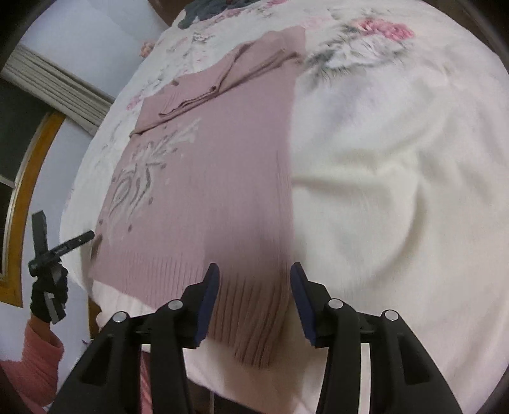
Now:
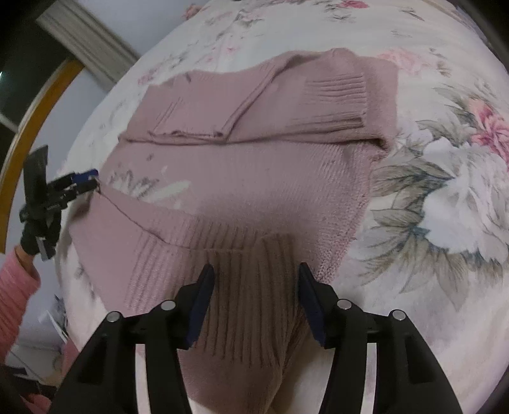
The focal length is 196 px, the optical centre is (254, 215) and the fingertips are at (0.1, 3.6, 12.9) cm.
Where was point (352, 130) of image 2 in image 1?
[280, 57]
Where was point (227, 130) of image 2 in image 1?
[217, 85]
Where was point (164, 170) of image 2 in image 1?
[180, 124]
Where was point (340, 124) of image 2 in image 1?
[274, 57]
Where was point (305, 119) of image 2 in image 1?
[258, 64]
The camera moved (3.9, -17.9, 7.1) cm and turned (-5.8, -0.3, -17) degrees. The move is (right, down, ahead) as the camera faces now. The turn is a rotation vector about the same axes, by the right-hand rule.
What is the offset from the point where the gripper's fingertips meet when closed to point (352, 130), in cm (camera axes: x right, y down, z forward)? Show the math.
Match in image 1: (280, 57)
Lens distortion: too large to triangulate
Estimated depth ≈ 13.3 cm
Right of the camera ≈ 7.9 cm
Down from the camera ≈ -6.9 cm
Offset = (right, down, depth) - fingertips = (7.9, -6.9, 13.3) - (0.1, 3.6, 12.9) = (7.8, -10.5, 0.4) cm
Would the fingertips close on that exact spot? no
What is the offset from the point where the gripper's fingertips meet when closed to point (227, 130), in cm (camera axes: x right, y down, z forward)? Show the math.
Match in image 1: (217, 85)
Lens distortion: too large to triangulate
Estimated depth ≈ 19.7 cm
Right of the camera ≈ -3.0 cm
Down from the camera ≈ -9.3 cm
Offset = (right, down, depth) - fingertips = (-3.0, -9.3, 19.7) - (0.1, 3.6, 12.9) = (-3.1, -12.9, 6.8) cm
Would the fingertips close on that exact spot? no
